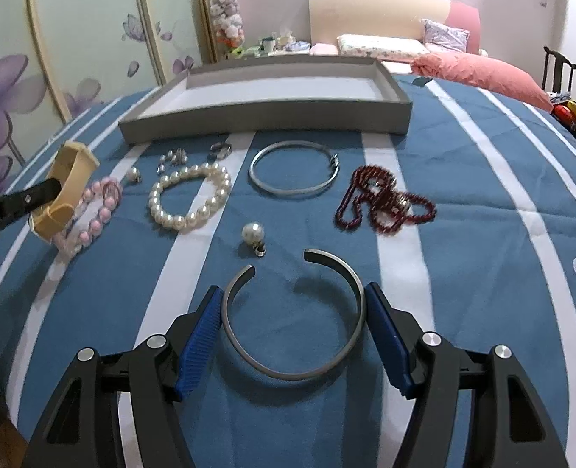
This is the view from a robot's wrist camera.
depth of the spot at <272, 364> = 4.4 inches.
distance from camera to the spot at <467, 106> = 11.0 inches.
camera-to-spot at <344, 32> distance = 62.4 inches.
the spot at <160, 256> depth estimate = 6.2 inches.
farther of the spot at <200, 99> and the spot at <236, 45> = The spot at <236, 45>.
